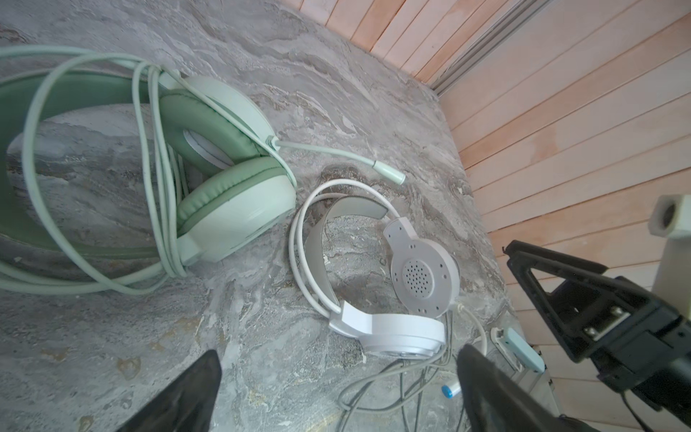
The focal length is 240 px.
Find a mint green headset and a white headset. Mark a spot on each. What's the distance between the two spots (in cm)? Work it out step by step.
Mint green headset: pixel (212, 129), depth ≈ 18.6 cm
White headset: pixel (425, 279), depth ≈ 31.4 cm
Offset in the image plane ≈ 25.0 cm
Depth offset = 31.4 - 18.6 = 12.8 cm
Straight-line distance = sqrt(offset in the image plane^2 + depth offset^2) = sqrt(25.0^2 + 12.8^2) = 28.1 cm
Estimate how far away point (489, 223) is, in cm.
68.8
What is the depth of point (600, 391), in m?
0.523
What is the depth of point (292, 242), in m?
0.287
